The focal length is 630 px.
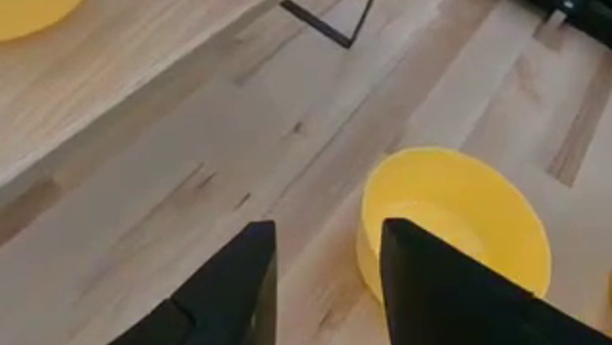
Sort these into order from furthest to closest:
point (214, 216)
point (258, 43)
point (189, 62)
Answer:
point (258, 43), point (214, 216), point (189, 62)

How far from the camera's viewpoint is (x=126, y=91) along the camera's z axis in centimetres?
23.5

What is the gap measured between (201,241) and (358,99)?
0.605 feet

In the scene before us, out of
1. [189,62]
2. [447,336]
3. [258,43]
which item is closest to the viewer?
[447,336]

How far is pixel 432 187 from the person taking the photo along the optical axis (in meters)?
0.422

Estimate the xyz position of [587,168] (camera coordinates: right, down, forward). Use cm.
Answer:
(22.8, -0.4, 51.5)

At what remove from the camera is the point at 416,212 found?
1.391 feet

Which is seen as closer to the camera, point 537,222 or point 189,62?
point 189,62

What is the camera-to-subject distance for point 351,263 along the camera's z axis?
15.58 inches

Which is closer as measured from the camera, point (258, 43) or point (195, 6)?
point (195, 6)

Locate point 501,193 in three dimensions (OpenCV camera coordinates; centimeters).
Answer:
(12.5, 1.3, 40.9)

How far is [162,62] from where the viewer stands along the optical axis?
249 millimetres

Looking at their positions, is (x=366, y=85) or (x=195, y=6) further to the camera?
(x=366, y=85)

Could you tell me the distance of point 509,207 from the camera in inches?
16.07

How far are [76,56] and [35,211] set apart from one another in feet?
0.497

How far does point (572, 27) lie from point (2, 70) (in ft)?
1.894

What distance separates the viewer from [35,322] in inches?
12.60

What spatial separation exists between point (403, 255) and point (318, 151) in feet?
1.158

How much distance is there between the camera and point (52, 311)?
12.83 inches

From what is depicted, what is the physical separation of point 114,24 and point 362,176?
0.763ft

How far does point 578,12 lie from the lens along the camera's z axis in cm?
63.7

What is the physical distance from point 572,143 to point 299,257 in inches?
10.92

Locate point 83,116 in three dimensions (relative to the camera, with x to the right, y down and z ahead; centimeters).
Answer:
(-8.1, -2.0, 22.3)
